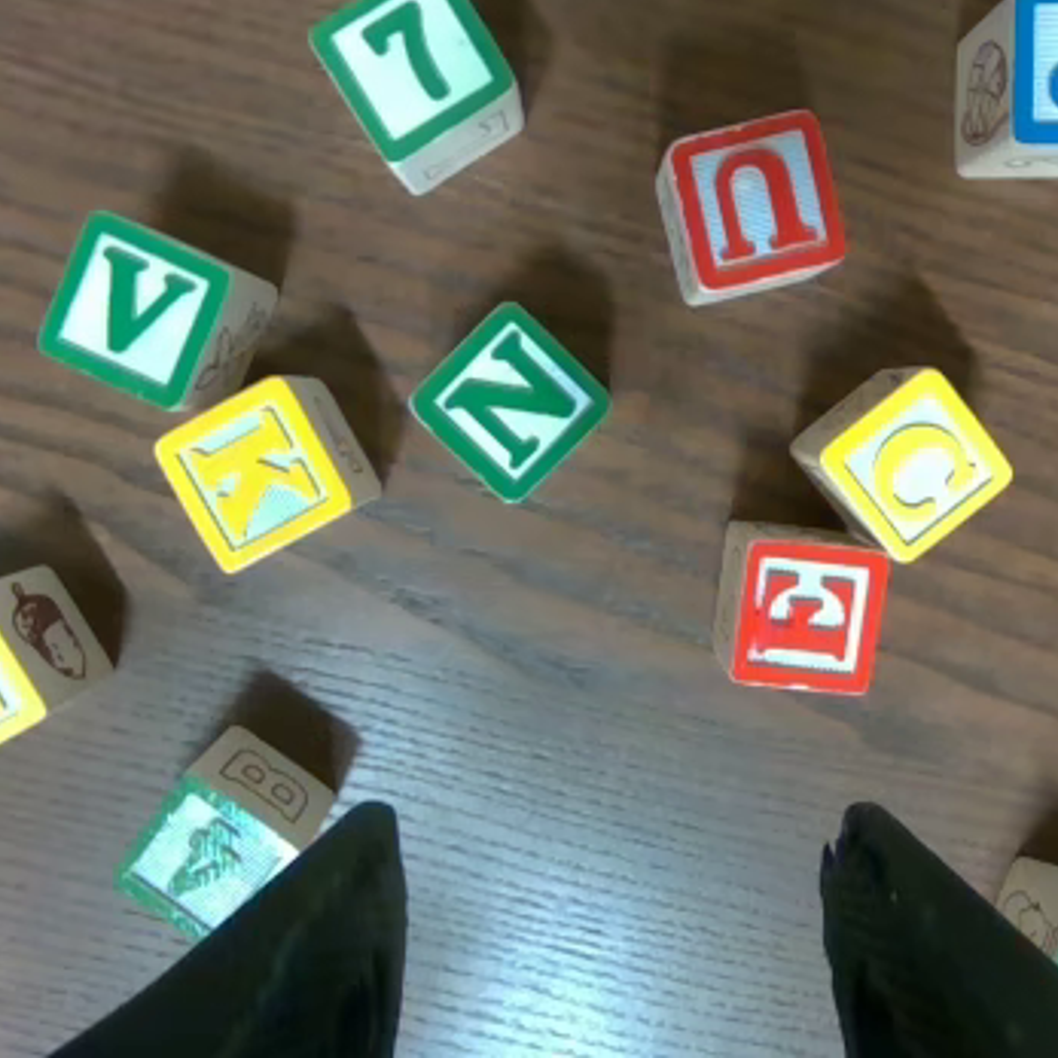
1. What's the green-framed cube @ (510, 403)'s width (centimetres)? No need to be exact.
3 centimeters
